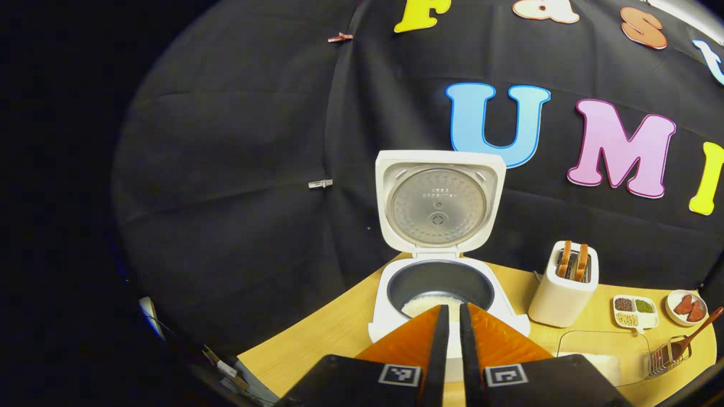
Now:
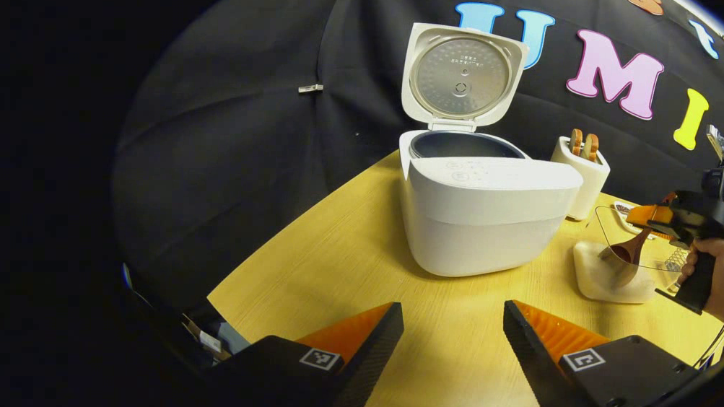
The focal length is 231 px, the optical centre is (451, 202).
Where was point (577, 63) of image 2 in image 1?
[578, 146]
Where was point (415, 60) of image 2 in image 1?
[388, 197]
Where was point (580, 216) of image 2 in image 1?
[564, 324]
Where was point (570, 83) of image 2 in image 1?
[571, 173]
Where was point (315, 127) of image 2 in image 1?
[328, 219]
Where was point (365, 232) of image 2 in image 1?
[358, 343]
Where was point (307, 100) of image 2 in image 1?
[318, 194]
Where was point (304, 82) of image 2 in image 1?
[313, 177]
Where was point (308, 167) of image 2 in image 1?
[324, 255]
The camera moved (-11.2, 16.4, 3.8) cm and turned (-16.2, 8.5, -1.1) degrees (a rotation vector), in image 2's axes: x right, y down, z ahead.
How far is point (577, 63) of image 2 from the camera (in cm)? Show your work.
Match in image 1: (578, 146)
Lens distortion: too large to triangulate
Estimated depth ≈ 52.6 cm
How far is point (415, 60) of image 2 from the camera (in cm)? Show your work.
Match in image 1: (388, 197)
Lens distortion: too large to triangulate
Estimated depth ≈ 34.6 cm
